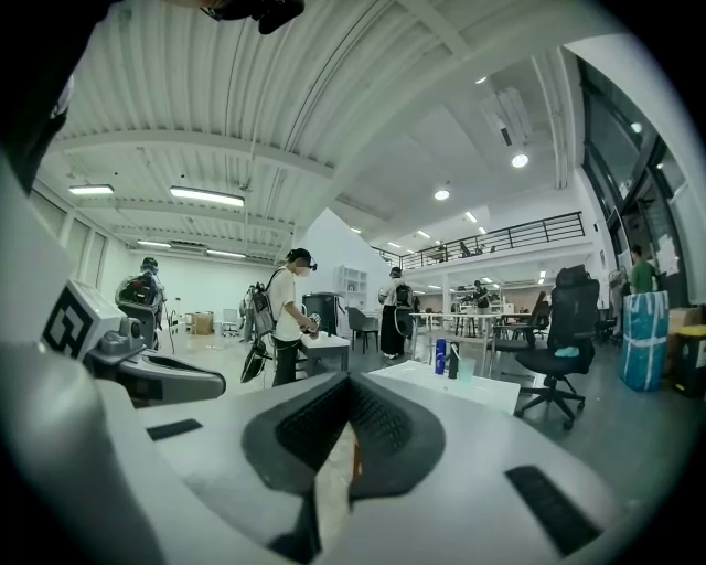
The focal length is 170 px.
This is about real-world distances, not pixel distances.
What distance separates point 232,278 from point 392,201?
643.5cm

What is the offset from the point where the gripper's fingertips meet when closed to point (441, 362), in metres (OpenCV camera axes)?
(0.429, 0.295, 0.596)

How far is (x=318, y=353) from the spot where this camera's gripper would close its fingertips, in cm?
129.3

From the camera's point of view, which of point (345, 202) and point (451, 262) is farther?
point (345, 202)

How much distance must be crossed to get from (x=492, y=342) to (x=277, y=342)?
2.05 metres

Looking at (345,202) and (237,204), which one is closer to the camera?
(237,204)

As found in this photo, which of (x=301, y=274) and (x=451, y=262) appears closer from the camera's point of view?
(x=301, y=274)

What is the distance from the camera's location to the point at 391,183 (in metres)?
5.26

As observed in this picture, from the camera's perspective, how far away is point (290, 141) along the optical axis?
4.558 ft

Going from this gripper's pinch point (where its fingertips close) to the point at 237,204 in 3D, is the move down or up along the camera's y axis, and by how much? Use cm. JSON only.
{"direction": "up", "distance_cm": 130.0}

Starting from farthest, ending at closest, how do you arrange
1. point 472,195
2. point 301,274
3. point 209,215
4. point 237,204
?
point 472,195 > point 209,215 > point 237,204 > point 301,274

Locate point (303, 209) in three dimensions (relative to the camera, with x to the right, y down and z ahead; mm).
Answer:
(-844, -1377, 2626)

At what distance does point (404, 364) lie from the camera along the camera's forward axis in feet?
2.85

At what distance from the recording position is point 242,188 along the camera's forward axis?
161.9cm

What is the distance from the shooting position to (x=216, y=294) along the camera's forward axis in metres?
4.25

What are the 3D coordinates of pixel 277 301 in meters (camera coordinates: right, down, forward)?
(-0.623, 0.102, 1.297)

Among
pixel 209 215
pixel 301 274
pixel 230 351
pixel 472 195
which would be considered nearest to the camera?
pixel 301 274

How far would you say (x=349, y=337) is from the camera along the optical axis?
310.6cm

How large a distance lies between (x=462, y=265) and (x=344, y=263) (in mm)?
4036

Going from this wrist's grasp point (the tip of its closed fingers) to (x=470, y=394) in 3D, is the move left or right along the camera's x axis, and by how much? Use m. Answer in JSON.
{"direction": "right", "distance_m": 0.461}

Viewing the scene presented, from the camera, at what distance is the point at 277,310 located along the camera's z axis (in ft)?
4.28

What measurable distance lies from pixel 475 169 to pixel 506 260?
305.2cm

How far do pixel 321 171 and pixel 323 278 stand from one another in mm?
2354

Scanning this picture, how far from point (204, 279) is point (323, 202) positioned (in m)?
4.59

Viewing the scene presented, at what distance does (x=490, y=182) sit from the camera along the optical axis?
4.07 m

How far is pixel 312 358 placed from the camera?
4.105 ft

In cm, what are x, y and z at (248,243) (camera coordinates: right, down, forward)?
(-287.8, -127.3, 406.4)
